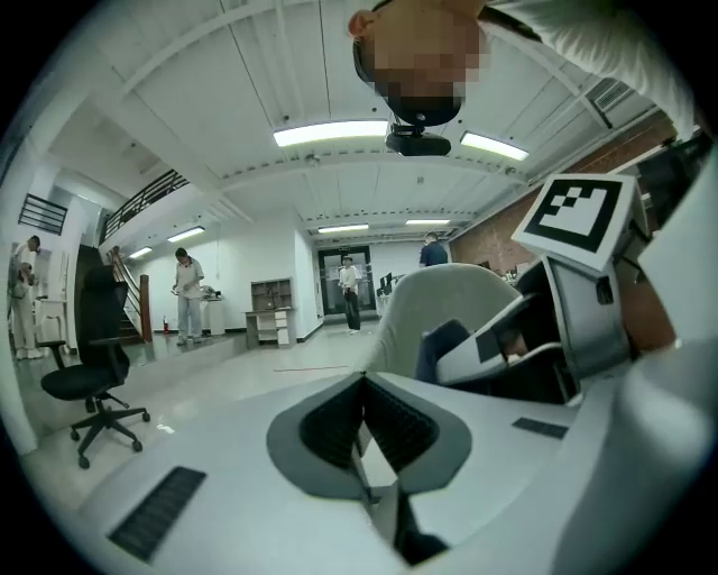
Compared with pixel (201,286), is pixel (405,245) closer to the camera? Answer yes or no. No.
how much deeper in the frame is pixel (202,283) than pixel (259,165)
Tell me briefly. 1.05 meters behind.
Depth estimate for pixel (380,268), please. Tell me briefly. Around 4.70 meters.
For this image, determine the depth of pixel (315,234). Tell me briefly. Somewhere near 4.40 meters.
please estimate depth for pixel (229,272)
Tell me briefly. That's 3.06 meters.
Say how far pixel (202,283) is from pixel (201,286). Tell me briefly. That's roughly 0.53 meters.
